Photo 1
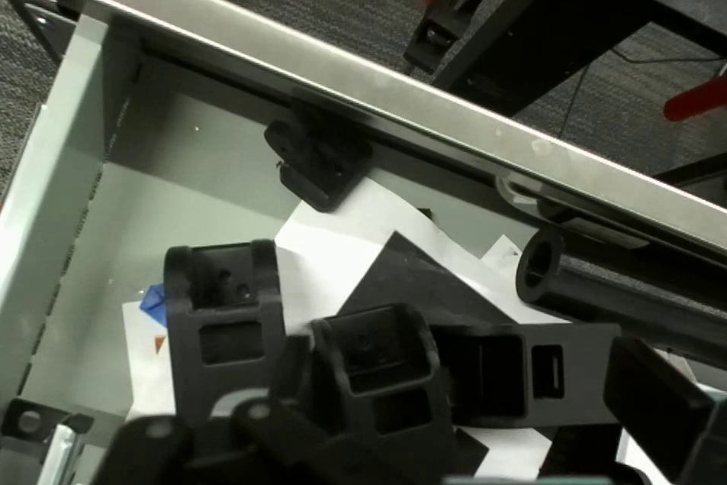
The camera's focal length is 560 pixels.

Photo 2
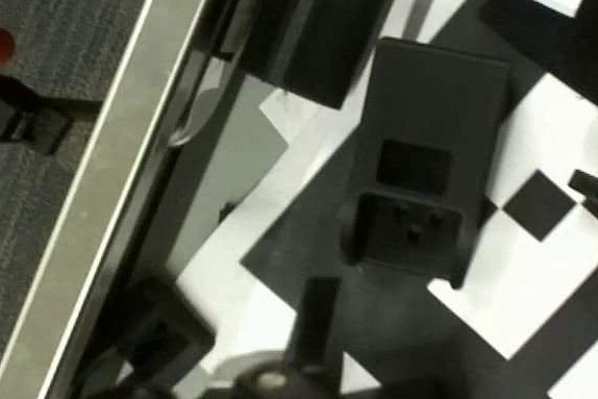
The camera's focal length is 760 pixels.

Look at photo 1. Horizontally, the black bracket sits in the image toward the left.
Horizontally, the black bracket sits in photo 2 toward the right.
